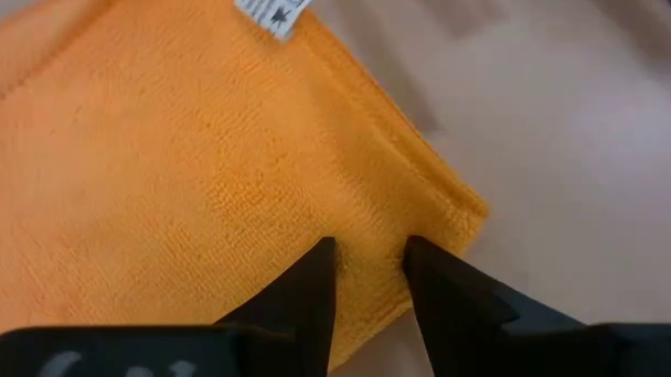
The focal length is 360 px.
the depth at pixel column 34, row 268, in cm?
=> 11.7
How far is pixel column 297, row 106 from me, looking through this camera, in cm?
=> 11.9
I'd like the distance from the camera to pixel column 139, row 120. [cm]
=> 12.2
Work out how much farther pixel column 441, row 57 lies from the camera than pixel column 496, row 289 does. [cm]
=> 3.5
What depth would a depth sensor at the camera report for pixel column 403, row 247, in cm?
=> 10.8
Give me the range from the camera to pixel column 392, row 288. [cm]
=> 10.8
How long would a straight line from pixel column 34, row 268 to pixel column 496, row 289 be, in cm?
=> 14.0
